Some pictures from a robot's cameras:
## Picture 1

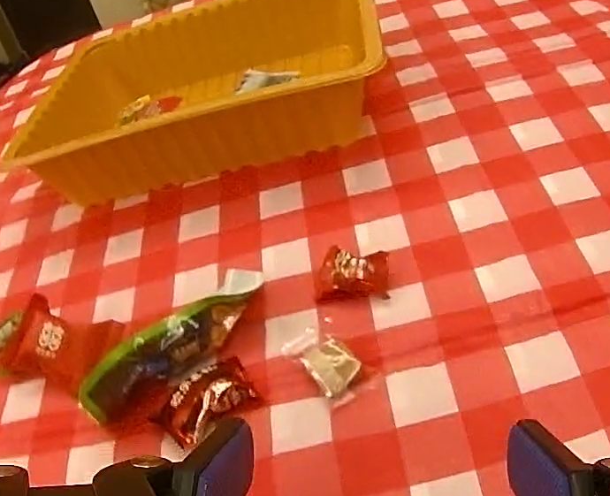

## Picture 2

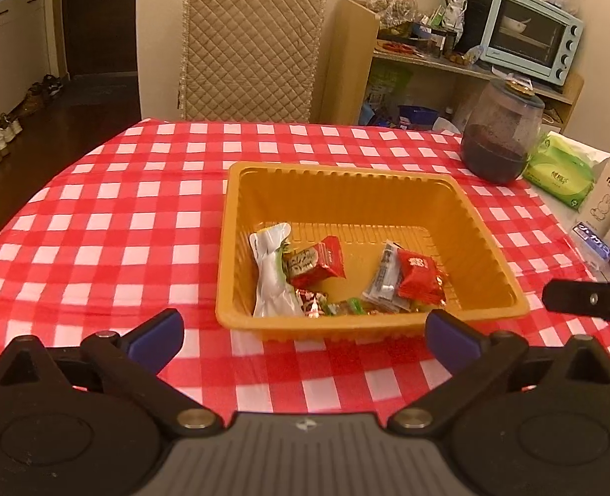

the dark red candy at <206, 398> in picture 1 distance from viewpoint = 29.7 centimetres
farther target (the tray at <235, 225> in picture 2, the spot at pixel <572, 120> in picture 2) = the spot at pixel <572, 120> in picture 2
